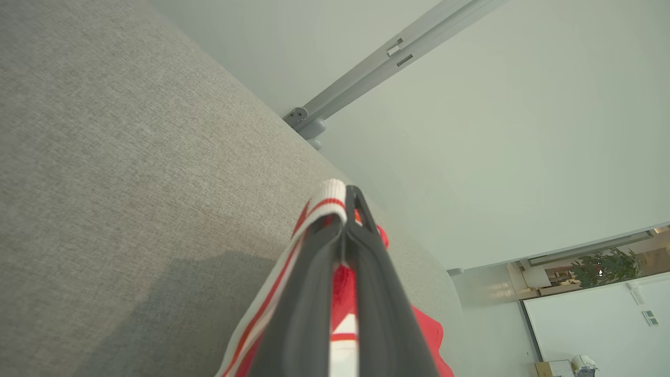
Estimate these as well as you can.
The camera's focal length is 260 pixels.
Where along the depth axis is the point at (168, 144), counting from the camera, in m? around 0.186 meters
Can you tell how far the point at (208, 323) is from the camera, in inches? around 6.3 inches
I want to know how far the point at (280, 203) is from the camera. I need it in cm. around 25.1 centimeters
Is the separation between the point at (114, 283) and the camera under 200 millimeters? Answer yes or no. yes
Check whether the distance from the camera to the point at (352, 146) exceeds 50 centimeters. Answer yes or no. yes
